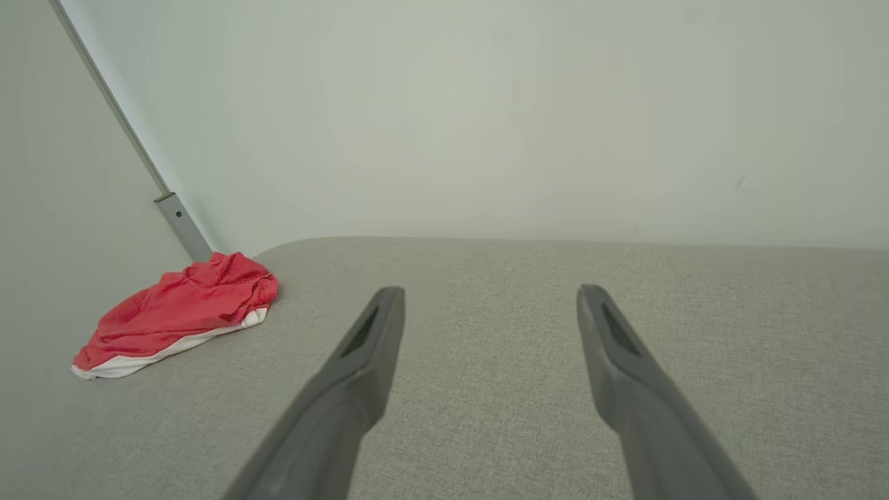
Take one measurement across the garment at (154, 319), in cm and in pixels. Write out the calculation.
Actual size: about 21.0 cm
Edge pixels: (81, 349), (272, 274)
Size in the image = sqrt((272 - 81)^2 + (349 - 274)^2) = 205 px
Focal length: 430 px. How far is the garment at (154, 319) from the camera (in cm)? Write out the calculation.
Depth = focal length * actual size / size in the image = 430 * 21.0 / 205 = 44.0 cm
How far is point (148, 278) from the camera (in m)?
0.869
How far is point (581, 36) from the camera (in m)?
0.474
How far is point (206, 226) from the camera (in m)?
0.973
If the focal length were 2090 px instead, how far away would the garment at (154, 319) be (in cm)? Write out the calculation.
Depth = focal length * actual size / size in the image = 2090 * 21.0 / 205 = 214.1 cm
